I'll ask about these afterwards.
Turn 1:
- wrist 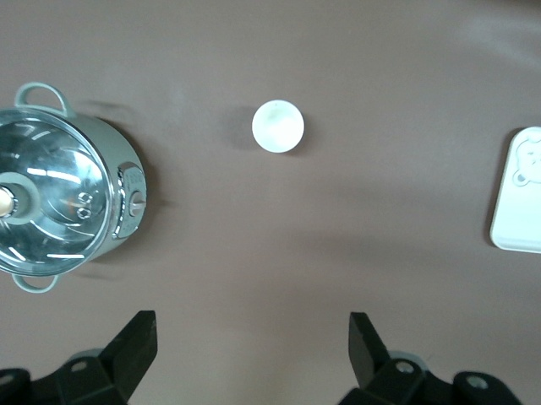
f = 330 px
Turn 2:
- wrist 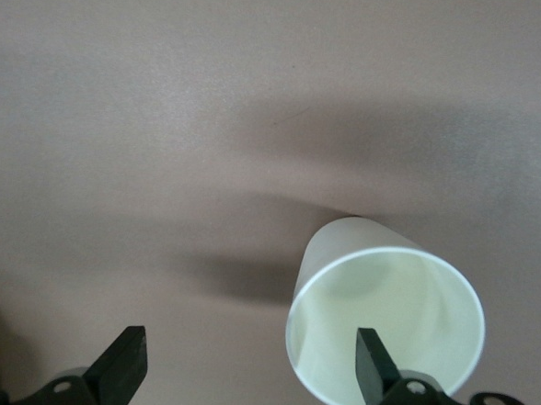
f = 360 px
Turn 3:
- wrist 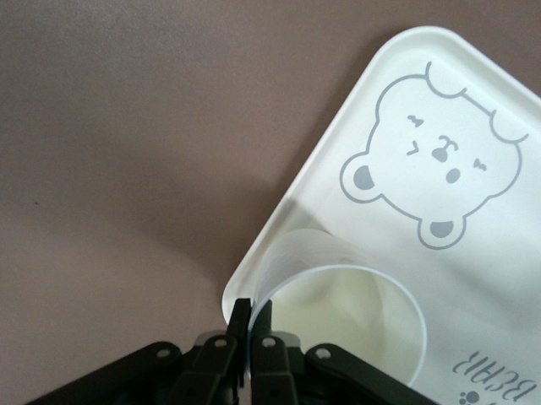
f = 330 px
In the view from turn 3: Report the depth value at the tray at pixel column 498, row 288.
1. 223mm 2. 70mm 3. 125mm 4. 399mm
1

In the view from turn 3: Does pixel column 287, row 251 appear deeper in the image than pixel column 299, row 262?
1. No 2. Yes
2

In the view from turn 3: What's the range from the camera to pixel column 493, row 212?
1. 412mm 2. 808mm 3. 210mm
3

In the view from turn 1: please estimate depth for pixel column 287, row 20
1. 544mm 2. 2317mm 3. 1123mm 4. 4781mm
1

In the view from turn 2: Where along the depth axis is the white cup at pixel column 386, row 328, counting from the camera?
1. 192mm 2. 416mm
1

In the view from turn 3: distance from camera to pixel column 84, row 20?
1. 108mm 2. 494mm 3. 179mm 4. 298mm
3

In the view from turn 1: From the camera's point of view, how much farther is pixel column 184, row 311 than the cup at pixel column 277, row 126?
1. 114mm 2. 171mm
1

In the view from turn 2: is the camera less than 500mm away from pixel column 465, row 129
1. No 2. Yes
2

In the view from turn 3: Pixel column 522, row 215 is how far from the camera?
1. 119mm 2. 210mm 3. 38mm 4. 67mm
2

